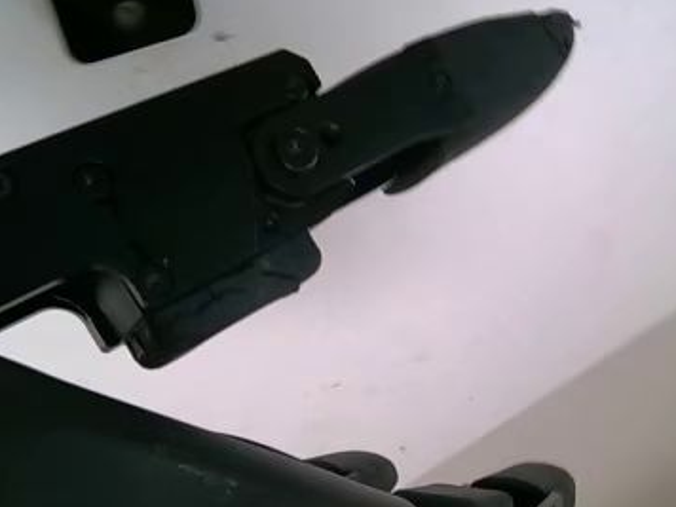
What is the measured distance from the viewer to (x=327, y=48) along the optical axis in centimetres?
29.0

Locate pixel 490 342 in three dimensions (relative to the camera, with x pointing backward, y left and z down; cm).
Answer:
(-55.2, -11.5, 6.7)

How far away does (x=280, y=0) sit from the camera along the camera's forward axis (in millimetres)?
266

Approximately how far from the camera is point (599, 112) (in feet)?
1.337

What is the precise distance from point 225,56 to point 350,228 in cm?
12.5

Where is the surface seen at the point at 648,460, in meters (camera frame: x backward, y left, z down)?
(-0.806, -0.350, 0.232)

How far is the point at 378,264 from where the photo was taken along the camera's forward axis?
1.330 feet

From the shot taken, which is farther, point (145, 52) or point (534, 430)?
point (534, 430)

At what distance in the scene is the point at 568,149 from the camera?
418 millimetres

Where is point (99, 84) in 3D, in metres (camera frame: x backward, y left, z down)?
(-0.256, 0.078, -0.055)

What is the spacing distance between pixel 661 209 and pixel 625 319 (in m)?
0.161

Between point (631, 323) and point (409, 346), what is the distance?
0.959 ft

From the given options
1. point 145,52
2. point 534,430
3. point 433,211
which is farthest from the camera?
point 534,430

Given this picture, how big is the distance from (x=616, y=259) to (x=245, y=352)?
12.12 inches

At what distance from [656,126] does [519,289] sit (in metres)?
0.138

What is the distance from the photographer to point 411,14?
0.297m

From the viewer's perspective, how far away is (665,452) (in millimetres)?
808

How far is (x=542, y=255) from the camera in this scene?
49.4 centimetres

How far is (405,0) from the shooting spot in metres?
0.291

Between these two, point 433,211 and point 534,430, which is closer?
point 433,211

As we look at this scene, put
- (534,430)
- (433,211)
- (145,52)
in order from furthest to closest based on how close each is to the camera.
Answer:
(534,430), (433,211), (145,52)

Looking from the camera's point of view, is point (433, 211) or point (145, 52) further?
point (433, 211)

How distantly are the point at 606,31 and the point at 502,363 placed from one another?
0.988 feet
